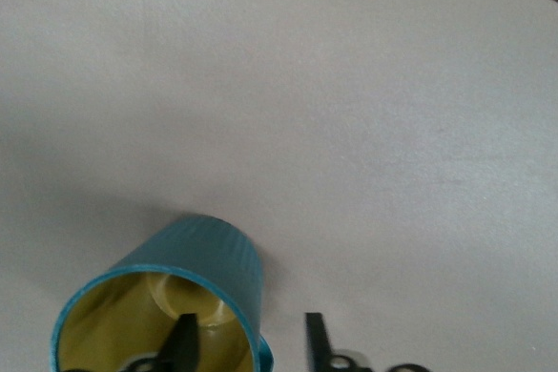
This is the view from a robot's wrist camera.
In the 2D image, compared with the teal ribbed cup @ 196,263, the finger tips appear lower.
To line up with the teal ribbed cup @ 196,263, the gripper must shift left.
